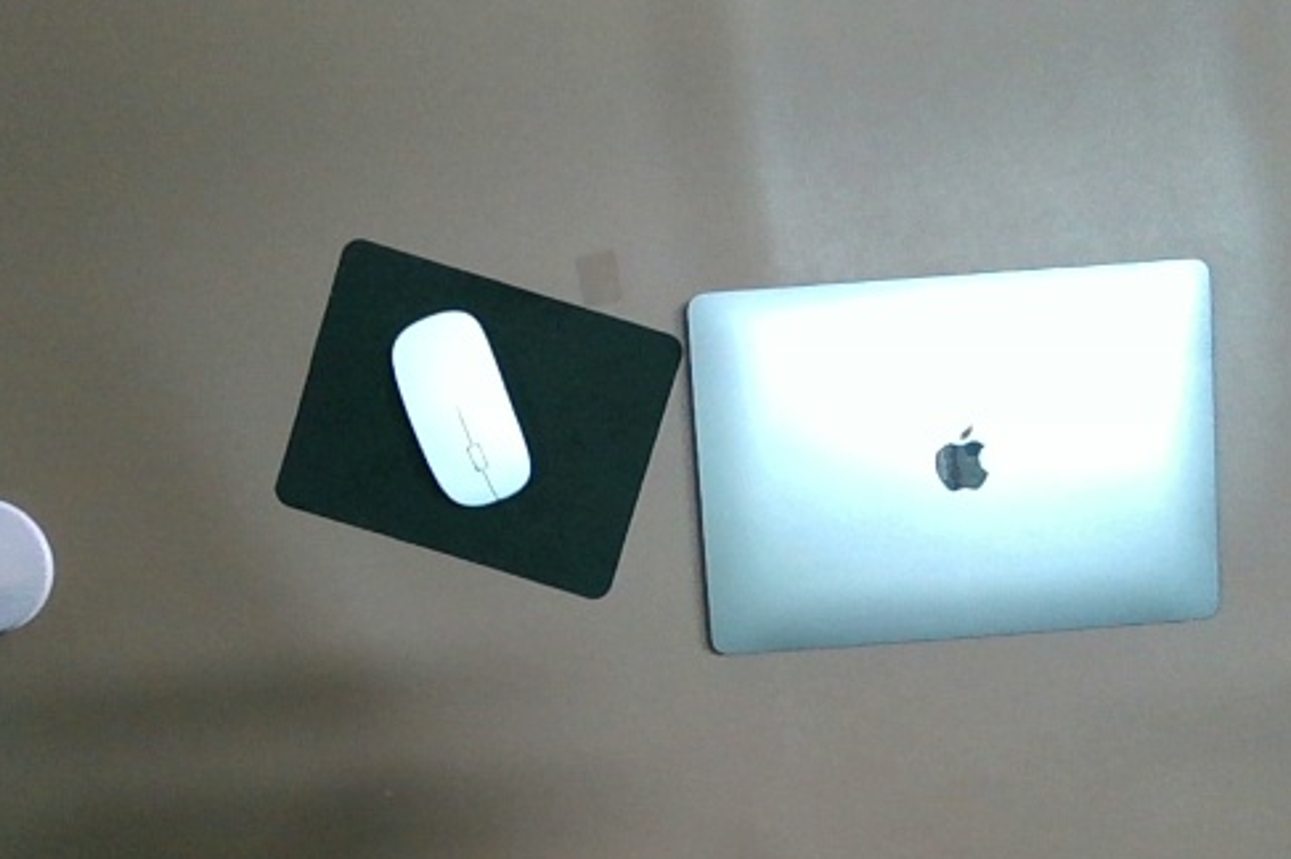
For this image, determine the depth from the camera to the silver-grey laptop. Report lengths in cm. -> 60.0 centimeters
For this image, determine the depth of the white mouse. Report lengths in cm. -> 58.1 centimeters
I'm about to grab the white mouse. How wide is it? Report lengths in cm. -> 5.5 centimeters
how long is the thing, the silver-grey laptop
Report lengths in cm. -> 30.1 centimeters
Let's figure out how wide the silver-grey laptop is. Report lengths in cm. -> 21.1 centimeters
